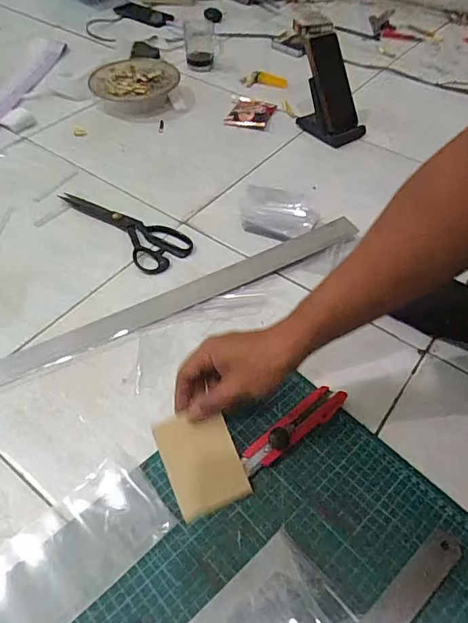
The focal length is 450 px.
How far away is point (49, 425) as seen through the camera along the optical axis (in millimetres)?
489

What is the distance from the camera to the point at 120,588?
1.288ft

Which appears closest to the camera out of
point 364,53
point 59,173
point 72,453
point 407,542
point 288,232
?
point 407,542

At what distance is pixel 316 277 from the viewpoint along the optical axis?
0.640m

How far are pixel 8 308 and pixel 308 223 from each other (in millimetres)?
438

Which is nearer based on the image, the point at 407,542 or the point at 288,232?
the point at 407,542

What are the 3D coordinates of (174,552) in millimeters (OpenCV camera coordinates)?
(-54, 219, 412)

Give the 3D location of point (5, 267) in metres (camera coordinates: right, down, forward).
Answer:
(-0.319, -0.062, 0.634)

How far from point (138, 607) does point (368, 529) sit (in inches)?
8.56

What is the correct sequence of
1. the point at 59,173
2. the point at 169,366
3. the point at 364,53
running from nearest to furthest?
the point at 169,366, the point at 59,173, the point at 364,53

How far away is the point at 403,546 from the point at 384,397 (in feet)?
0.516

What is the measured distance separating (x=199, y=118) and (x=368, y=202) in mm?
381

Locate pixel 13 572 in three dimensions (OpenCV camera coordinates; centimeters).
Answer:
(-19.5, 23.1, 40.0)

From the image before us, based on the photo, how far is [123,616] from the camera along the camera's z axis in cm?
38.1

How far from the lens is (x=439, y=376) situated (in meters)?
0.540

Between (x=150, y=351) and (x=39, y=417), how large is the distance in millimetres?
142

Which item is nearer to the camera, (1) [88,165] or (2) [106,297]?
(2) [106,297]

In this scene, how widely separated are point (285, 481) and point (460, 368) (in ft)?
0.856

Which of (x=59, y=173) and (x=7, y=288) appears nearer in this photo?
(x=7, y=288)

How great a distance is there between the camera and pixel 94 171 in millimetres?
782

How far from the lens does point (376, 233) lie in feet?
1.304

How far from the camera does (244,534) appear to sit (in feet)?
1.394

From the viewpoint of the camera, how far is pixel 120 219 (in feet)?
2.277
